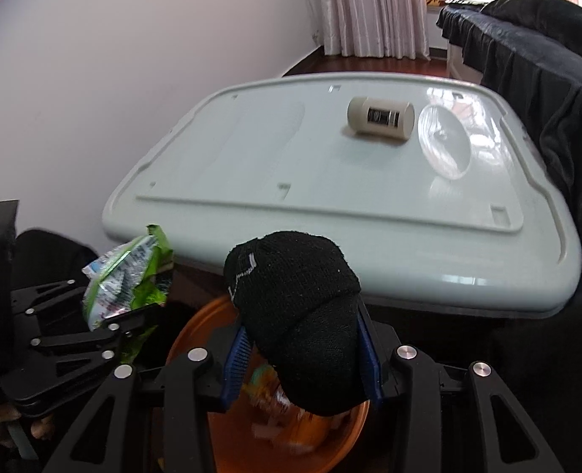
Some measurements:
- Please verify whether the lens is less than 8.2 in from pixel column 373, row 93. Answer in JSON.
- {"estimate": false}
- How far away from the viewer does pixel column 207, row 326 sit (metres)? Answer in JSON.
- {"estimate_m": 0.297}
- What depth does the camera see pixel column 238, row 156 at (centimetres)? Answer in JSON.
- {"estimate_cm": 33.5}
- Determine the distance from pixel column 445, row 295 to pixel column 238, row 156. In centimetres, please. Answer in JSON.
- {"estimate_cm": 29.6}
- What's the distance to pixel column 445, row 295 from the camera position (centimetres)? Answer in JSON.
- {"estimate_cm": 16.1}
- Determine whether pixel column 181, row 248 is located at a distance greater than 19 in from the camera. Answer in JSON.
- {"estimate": false}
